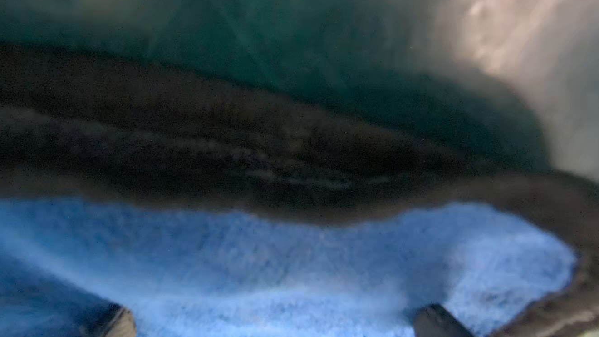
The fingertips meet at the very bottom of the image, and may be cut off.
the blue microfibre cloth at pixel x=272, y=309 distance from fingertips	0.5 inches
